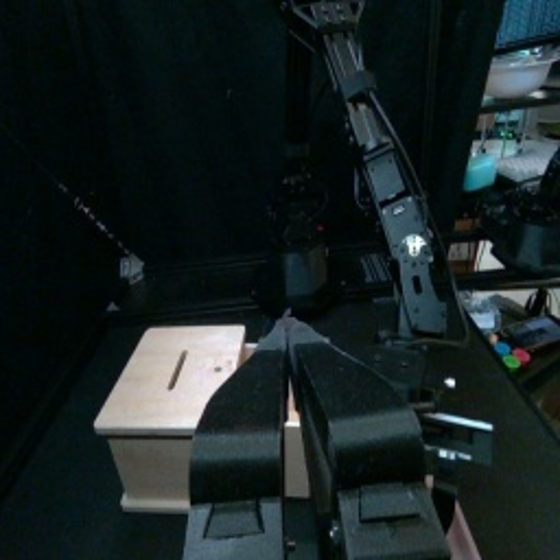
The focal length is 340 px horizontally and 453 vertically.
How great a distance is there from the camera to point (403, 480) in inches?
2.82

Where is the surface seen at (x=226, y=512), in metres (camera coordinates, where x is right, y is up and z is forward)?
(-0.011, -0.035, 0.070)

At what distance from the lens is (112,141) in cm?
82.3

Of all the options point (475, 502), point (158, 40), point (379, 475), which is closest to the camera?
point (379, 475)

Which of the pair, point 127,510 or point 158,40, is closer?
point 127,510

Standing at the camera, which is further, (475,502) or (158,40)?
(158,40)

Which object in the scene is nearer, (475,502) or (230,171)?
(475,502)

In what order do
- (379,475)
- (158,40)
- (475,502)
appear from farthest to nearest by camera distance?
(158,40)
(475,502)
(379,475)

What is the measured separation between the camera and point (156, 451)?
39.9cm

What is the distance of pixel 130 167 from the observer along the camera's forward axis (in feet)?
2.768

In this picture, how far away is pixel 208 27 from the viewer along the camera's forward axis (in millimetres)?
733

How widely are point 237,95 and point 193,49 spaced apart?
117mm

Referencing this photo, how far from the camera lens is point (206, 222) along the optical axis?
888 mm

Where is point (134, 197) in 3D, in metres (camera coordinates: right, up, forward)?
(-0.374, 0.162, 0.872)

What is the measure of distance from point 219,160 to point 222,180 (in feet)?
0.120

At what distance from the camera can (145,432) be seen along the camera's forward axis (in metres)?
0.381

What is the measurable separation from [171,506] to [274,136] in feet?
2.007

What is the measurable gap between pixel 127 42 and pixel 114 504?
27.39 inches

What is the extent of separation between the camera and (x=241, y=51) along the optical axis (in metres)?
0.745

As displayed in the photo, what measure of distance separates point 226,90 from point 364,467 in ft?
2.625

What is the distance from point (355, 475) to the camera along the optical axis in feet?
0.233

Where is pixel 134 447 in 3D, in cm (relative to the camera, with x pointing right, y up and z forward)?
(-17.2, -14.5, 40.0)

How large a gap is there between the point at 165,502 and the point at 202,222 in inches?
22.13
